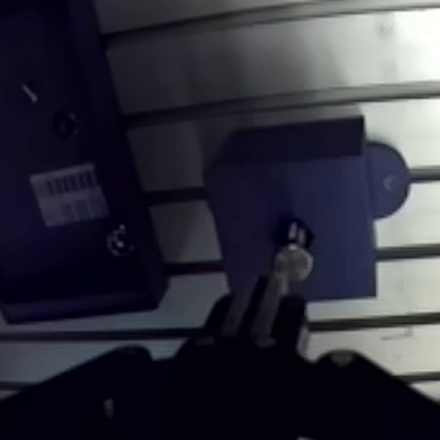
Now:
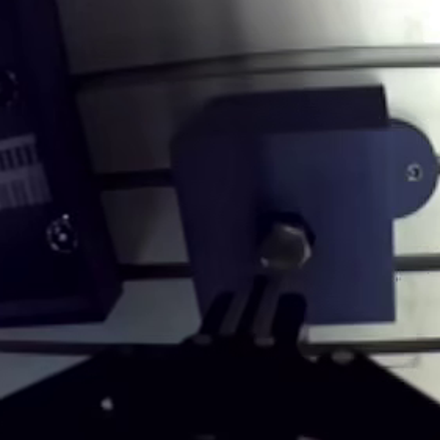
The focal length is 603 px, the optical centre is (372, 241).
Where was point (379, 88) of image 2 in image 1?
[360, 118]
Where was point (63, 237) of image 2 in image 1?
[120, 243]
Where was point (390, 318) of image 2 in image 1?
[375, 296]
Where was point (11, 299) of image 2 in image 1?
[78, 295]
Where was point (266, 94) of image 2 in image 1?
[276, 127]
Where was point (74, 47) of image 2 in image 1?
[121, 94]
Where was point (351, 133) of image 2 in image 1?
[337, 163]
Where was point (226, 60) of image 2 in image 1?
[243, 100]
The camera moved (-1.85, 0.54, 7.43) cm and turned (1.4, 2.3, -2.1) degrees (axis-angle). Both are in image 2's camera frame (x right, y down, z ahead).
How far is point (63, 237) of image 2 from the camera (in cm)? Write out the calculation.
Same point in image 1: (120, 243)
Lens distortion: too large to triangulate
Depth ≈ 26.5 cm
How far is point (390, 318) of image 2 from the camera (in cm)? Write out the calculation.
Same point in image 1: (375, 296)
Lens distortion: small
Without the rotation = (375, 296) rotated by (-1.4, -2.3, 2.1) degrees = (348, 311)
Parallax in x = 348 − 390 = -42 px
Pixels from centre = 348 − 372 = -24 px
Depth = (focal length × move right − pixels from centre × move ahead) ÷ parallax = (603 × (-1.85) − (-24) × 7.43) ÷ (-42) = (-1115.55 − (-178.32)) ÷ (-42) = -937.23 ÷ (-42) = 22.3 cm
